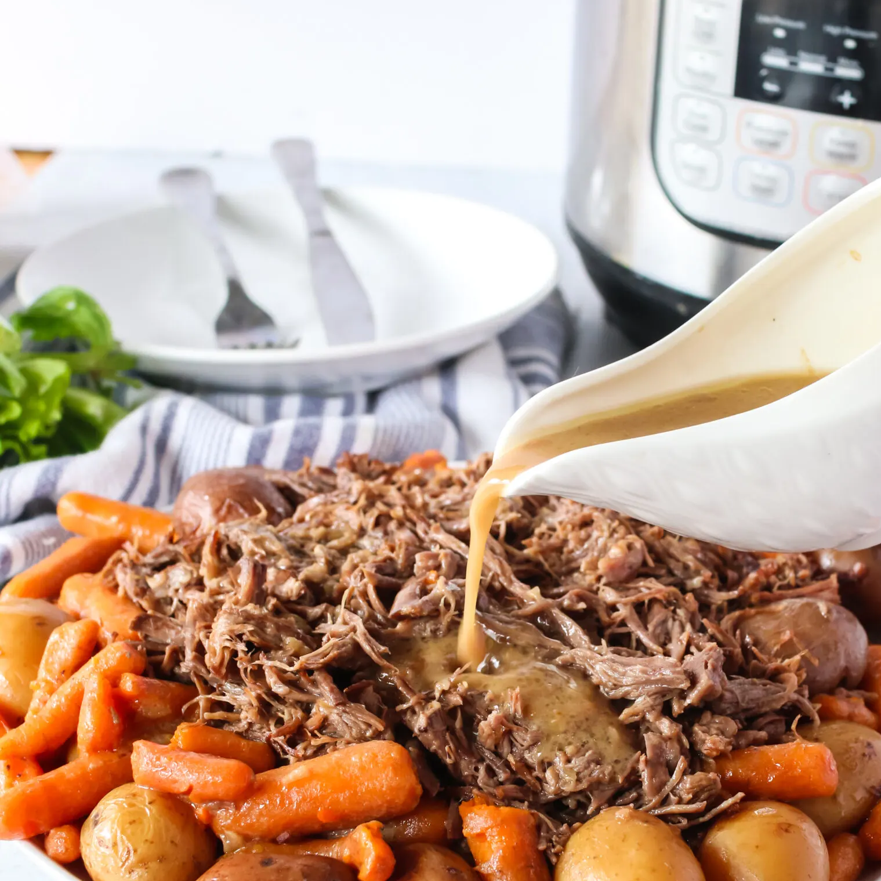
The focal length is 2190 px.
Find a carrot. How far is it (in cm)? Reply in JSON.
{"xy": [325, 792], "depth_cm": 74.1}
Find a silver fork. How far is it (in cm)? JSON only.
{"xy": [238, 301], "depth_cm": 117.3}
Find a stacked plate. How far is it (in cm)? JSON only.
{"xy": [266, 241], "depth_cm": 126.8}
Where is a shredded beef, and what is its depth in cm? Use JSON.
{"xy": [539, 592], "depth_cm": 83.0}
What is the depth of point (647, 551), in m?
0.854
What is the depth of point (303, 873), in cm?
70.5
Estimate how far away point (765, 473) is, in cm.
66.4
